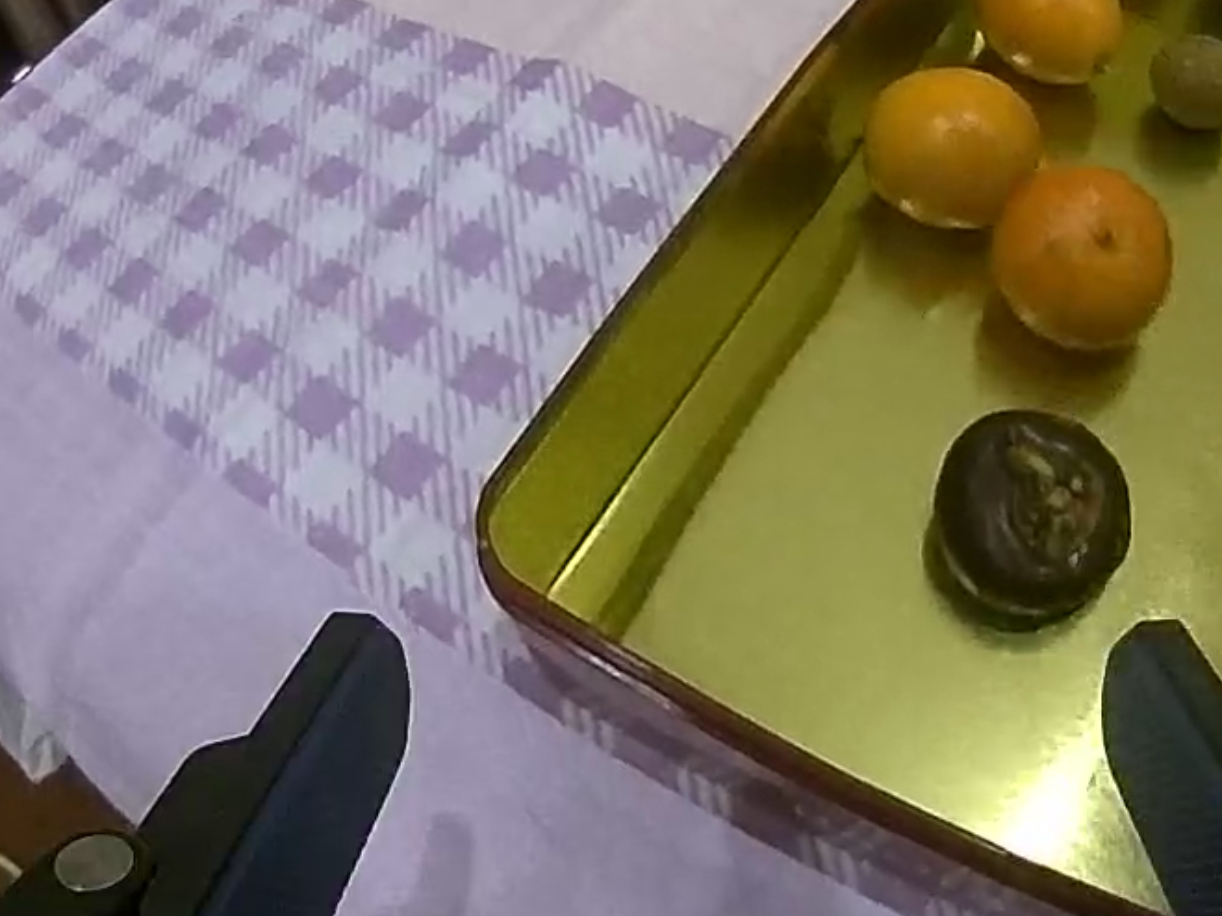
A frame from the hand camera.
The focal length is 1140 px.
Can you tell whether the dark wrinkled fruit at [1028, 507] is broader than 2.1 centimeters?
Yes

camera to the orange at [1080, 238] distance pls
(Unit: cm) Round it.
23

